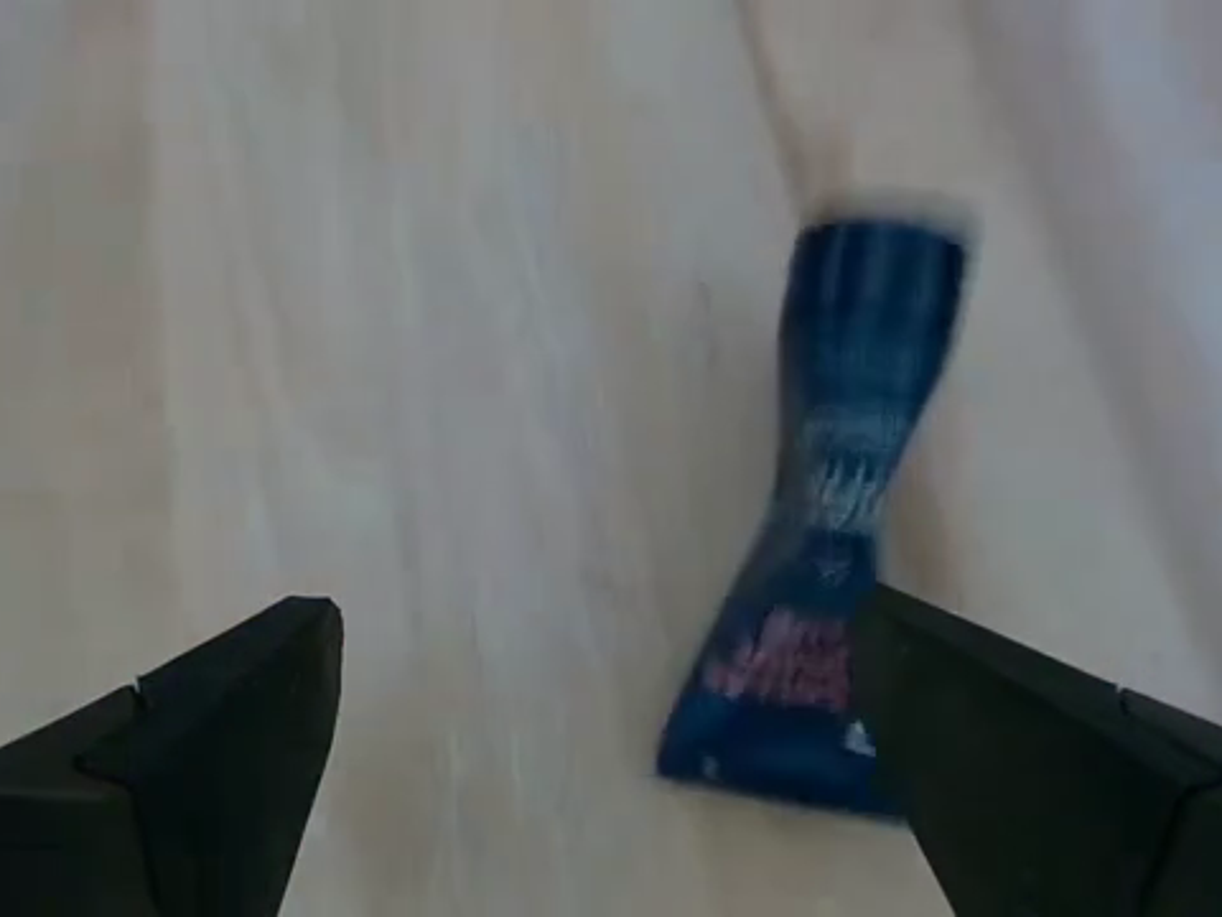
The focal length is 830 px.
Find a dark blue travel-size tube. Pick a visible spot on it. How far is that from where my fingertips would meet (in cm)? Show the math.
Where the fingertips would meet: at (592, 611), depth: about 11.0 cm
Dark blue travel-size tube: at (767, 737), depth: about 14.1 cm
Forward = object depth - fingertip depth = 14.1 - 11.0 = 3.1 cm
Right of the fingertips: about 3.3 cm
Down from the fingertips: about 2.7 cm
Straight-line distance = sqrt(forward^2 + right^2 + down^2) = sqrt(3.1^2 + 3.3^2 + 2.7^2) = 5.3 cm
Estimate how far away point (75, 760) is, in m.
0.061
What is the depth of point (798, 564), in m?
0.134
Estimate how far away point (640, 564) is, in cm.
16.3
